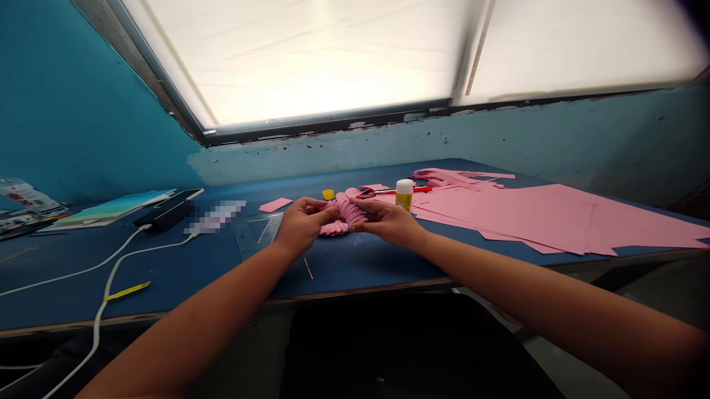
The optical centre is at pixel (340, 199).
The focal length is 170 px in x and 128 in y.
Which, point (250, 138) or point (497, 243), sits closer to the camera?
point (497, 243)

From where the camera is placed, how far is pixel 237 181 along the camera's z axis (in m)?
0.807

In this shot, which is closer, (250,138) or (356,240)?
(356,240)

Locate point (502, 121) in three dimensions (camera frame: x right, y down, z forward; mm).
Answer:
(659, -420, 705)

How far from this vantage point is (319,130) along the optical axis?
68.1 centimetres

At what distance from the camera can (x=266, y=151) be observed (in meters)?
0.719

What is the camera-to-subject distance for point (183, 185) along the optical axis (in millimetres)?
805

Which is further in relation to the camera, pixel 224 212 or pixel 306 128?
pixel 306 128

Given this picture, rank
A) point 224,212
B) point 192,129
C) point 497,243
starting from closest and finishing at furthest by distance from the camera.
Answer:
point 497,243
point 224,212
point 192,129

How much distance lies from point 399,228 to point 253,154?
28.33 inches

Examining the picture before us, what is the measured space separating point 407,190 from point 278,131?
605 millimetres

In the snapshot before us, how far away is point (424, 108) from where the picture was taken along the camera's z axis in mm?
657

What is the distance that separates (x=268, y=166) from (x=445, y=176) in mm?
684

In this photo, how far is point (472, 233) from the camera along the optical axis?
0.972 feet

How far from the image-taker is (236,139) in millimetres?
686

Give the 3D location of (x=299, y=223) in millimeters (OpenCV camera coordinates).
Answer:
(-56, 44, 242)

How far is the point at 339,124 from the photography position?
673 millimetres

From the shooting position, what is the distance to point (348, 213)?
27.0 centimetres

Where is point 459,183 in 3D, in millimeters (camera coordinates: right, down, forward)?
(327, -58, 477)

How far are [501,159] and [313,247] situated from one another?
1.028 meters

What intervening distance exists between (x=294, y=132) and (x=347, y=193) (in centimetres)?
42.6

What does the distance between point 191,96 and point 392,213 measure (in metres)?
0.803

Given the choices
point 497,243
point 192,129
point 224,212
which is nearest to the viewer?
point 497,243
